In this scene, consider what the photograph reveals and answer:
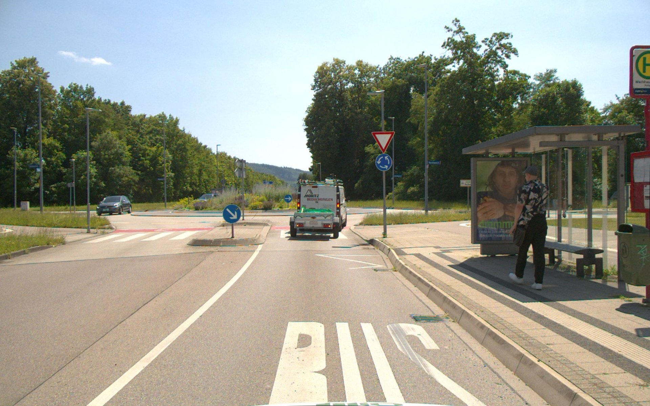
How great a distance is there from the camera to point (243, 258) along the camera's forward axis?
45.4 ft

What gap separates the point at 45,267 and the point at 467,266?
1002cm

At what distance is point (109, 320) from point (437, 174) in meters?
60.9

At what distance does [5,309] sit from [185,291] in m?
2.56

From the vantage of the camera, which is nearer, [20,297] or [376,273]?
[20,297]

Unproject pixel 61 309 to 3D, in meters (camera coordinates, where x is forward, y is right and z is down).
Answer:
(7.66, -3.77, 1.46)

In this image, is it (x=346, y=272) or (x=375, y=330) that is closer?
(x=375, y=330)

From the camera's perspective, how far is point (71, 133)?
2979 inches

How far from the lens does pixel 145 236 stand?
22.1 m

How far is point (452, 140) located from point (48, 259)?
168 ft

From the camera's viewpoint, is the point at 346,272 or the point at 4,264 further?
the point at 4,264

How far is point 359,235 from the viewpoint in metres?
21.3

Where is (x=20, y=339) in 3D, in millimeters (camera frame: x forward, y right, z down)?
(6012, -3403, 1468)

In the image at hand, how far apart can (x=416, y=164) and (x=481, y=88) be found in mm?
12683

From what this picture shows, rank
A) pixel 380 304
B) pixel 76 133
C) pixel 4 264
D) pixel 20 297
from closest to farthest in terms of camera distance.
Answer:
pixel 380 304 → pixel 20 297 → pixel 4 264 → pixel 76 133

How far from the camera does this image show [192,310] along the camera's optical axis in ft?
24.2

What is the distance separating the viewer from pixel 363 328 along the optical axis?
6.48 m

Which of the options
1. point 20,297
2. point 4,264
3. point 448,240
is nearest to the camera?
point 20,297

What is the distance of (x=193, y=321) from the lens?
671 cm

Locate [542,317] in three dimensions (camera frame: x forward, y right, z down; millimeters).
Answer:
(6276, 2435, 1289)

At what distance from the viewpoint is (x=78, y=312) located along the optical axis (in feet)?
24.5

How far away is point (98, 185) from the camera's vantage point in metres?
70.5

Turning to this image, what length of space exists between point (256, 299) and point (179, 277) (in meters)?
2.76
